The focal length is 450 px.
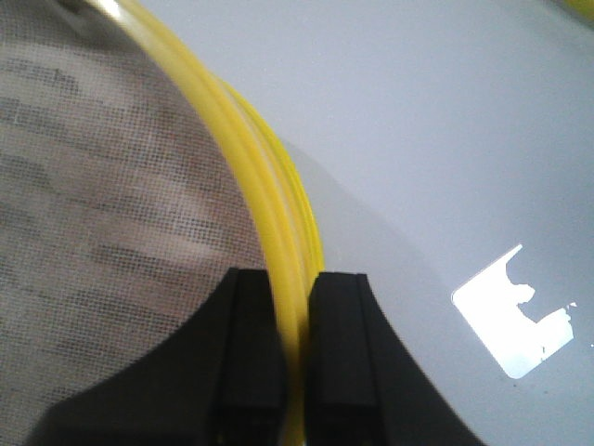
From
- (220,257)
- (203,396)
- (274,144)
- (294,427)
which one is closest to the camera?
(203,396)

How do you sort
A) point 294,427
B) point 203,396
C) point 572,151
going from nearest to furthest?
point 203,396 < point 294,427 < point 572,151

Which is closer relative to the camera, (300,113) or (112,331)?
(112,331)

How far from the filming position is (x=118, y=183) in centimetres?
15.7

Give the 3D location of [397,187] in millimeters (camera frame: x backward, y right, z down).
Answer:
(-246, 54, -8)

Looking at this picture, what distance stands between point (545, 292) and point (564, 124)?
0.295ft

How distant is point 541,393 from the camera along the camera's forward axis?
0.23 metres

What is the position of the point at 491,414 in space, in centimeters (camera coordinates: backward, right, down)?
(-23.0, 9.7, 10.6)

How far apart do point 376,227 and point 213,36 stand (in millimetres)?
141

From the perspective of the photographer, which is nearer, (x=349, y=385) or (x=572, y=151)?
(x=349, y=385)

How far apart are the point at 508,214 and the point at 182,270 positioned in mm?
175

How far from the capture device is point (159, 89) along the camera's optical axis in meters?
0.15

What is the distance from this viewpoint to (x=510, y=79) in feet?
0.82

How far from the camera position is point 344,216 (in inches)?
9.63

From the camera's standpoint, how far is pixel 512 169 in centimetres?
24.5

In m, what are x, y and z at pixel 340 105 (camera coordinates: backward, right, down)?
(-0.252, 0.023, -0.054)

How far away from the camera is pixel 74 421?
0.202 feet

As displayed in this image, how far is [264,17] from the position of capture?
10.23 inches

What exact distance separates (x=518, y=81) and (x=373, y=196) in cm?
10.2

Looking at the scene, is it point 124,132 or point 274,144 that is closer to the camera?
point 124,132

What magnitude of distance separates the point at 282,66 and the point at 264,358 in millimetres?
203

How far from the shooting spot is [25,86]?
156 mm

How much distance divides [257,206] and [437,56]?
19.7 cm
